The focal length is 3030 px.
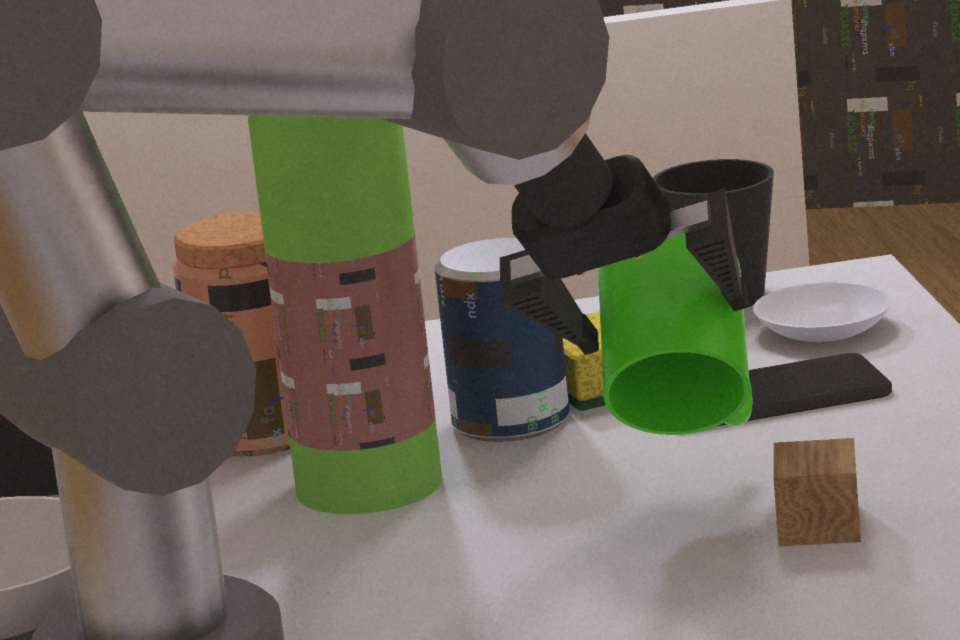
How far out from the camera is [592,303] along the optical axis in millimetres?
2091

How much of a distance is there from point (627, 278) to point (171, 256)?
28.96 inches

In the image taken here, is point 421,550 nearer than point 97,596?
No

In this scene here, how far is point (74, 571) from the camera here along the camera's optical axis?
1.541 metres

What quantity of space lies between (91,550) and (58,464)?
46 millimetres

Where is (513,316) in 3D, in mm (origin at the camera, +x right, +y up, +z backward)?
(20, 2, -1827)

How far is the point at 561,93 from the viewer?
59.01 inches

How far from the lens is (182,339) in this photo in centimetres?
147.6

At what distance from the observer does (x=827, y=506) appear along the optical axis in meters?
1.653

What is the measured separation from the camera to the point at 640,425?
1721mm

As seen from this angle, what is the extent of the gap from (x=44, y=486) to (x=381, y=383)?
23.9 centimetres

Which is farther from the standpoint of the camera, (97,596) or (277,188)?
(277,188)

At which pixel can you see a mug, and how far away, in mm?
[671, 320], 1674 mm

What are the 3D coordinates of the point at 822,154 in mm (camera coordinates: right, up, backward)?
(549, 265, -4849)

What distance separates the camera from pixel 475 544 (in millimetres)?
1709

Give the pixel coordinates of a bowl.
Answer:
(822, 310)

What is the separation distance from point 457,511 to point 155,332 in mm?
341

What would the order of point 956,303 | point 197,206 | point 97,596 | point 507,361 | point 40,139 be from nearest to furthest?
1. point 40,139
2. point 97,596
3. point 507,361
4. point 197,206
5. point 956,303

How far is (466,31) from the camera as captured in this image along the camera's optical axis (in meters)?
1.459
